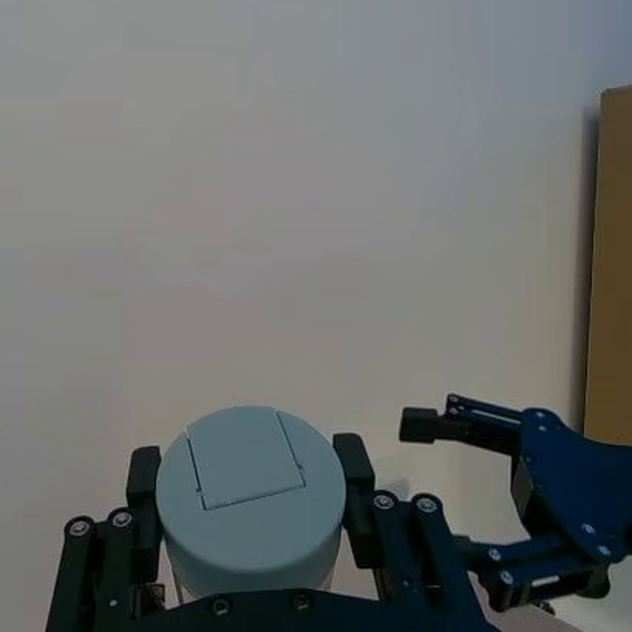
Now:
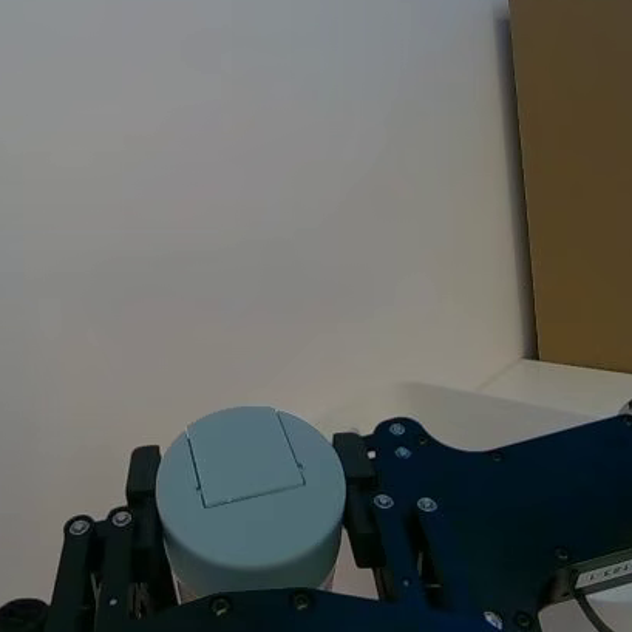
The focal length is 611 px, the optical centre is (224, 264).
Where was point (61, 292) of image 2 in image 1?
[168, 297]
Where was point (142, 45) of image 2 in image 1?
[275, 89]
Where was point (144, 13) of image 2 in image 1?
[281, 61]
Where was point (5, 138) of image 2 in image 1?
[148, 150]
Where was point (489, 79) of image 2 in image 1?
[571, 172]
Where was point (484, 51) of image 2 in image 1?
[571, 145]
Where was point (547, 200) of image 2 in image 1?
[614, 295]
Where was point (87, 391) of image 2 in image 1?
[173, 393]
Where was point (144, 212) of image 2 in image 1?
[250, 238]
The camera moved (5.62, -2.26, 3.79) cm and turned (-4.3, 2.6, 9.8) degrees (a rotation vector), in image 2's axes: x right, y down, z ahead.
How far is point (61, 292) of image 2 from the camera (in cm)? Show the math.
In image 1: (168, 297)
Lens distortion: small
With the camera's turn undone = (168, 297) rotated by (4.3, -2.6, -9.8) degrees = (143, 263)
Parallax in x = 143 - 61 = 82 px
Pixels from centre = 143 - 224 = -81 px
Depth = (focal length × move right - pixels from centre × move ahead) / parallax = (611 × 5.62 - (-81) × 3.79) / 82 = (3433.82 - (-306.99)) / 82 = 3740.81 / 82 = 45.6 cm
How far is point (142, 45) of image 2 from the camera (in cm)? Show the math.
In image 1: (275, 89)
Lens distortion: small
With the camera's turn undone = (275, 89) rotated by (4.3, -2.6, -9.8) degrees = (213, 35)
Parallax in x = 213 - 142 = 71 px
Pixels from centre = 213 - 224 = -11 px
Depth = (focal length × move right - pixels from centre × move ahead) / parallax = (611 × 5.62 - (-11) × 3.79) / 71 = (3433.82 - (-41.69)) / 71 = 3475.51 / 71 = 49.0 cm
